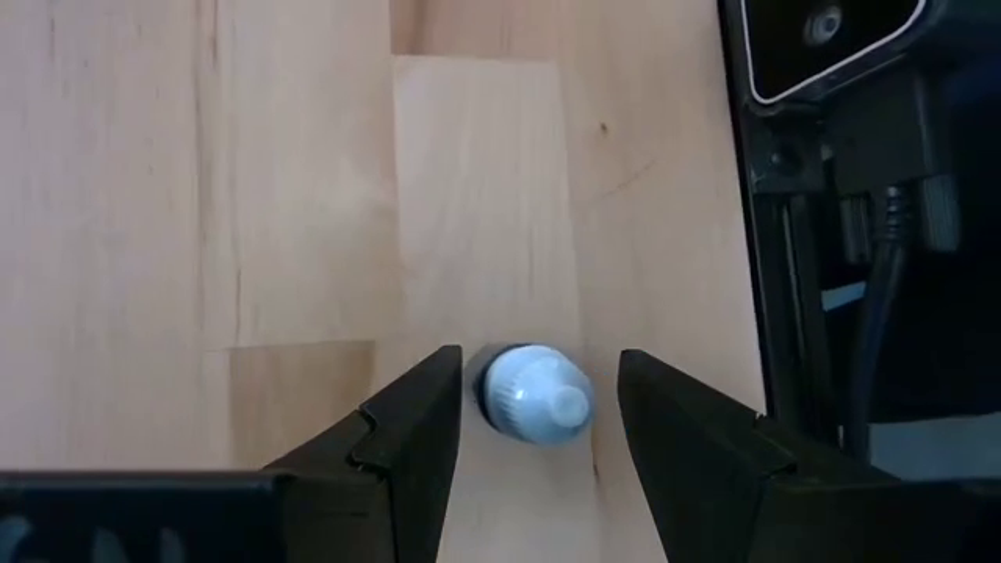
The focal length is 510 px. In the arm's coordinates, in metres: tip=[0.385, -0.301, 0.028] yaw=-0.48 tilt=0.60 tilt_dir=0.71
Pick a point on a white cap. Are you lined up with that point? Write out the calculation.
White cap: at (537, 388)
Going straight down, the gripper lands at: (550, 374)
Gap right in the image: about -0.004 m
Gap up in the image: about -0.003 m
Image right, in the arm's axes = (cos(yaw), sin(yaw)) = (cos(-0.48), sin(-0.48)) = (0.887, -0.462)
Image up, in the arm's axes = (-sin(yaw), cos(yaw)) = (0.462, 0.887)
Move = gap right * image right + gap up * image up = -0.004 * (0.887, -0.462) + (-0.003) * (0.462, 0.887) = (-0.005, -0.001) m
Goal = tip + move = (0.385, -0.301) + (-0.005, -0.001) = (0.380, -0.302) m
Distance to move = sqrt((-0.005)^2 + (-0.001)^2) = 0.005 m
Lined up (within 0.02 m)? 0.005 < 0.02, so yes
